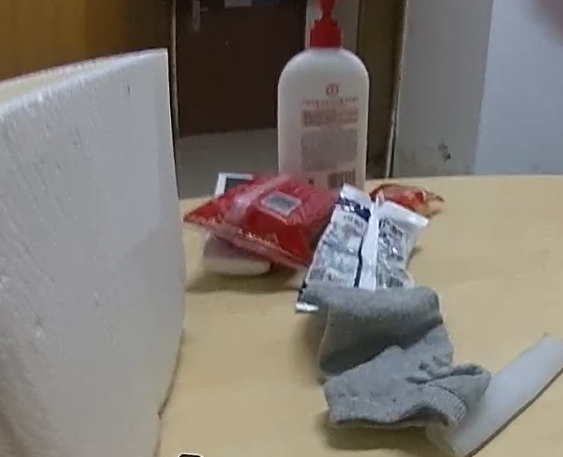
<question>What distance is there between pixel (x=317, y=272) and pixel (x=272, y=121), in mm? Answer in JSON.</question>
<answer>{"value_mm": 3912}</answer>
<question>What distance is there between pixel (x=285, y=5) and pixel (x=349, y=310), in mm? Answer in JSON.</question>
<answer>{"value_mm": 3972}</answer>
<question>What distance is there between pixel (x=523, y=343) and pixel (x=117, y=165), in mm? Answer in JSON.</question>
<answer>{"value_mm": 235}</answer>
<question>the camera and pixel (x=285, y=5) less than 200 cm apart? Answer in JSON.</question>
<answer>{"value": false}</answer>
